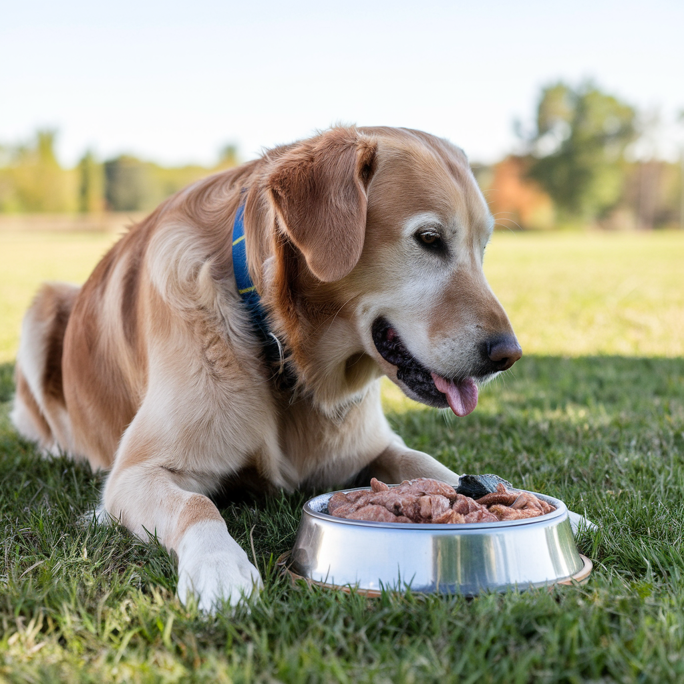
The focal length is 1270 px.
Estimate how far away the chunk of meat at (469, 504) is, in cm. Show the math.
Opposite edges: (456, 499), (482, 511)
Real size: about 2.3 cm
Size in pixels = sqrt((482 - 456)^2 + (511 - 499)^2) = 29 px
Depth = focal length * real size / size in pixels = 1270 * 2.3 / 29 = 100.7 cm
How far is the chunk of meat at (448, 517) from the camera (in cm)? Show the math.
Opposite edges: (431, 519), (465, 519)
Real size: about 2.7 cm
Size in pixels = 465 - 431 = 34 px
Depth = focal length * real size / size in pixels = 1270 * 2.7 / 34 = 100.9 cm
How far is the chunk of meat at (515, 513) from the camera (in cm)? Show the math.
Opposite edges: (488, 507), (543, 514)
Real size: about 4.6 cm
Size in pixels = sqrt((543 - 488)^2 + (514 - 507)^2) = 55 px
Depth = focal length * real size / size in pixels = 1270 * 4.6 / 55 = 106.2 cm
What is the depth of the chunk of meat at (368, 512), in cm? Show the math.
Opposite edges: (346, 515), (396, 519)
Real size: about 4.1 cm
Size in pixels = sqrt((396 - 346)^2 + (519 - 515)^2) = 50 px
Depth = focal length * real size / size in pixels = 1270 * 4.1 / 50 = 104.1 cm
